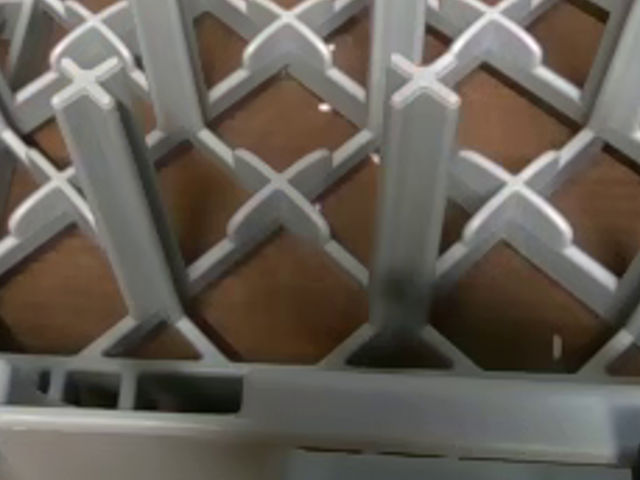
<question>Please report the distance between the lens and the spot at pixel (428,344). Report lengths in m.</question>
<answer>0.20 meters</answer>
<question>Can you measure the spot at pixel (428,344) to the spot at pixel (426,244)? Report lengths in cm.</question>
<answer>4 centimeters</answer>
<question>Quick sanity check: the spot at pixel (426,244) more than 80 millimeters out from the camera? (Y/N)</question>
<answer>Y</answer>
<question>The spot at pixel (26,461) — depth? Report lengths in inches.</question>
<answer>4 inches</answer>
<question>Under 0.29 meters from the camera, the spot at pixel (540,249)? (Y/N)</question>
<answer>Y</answer>
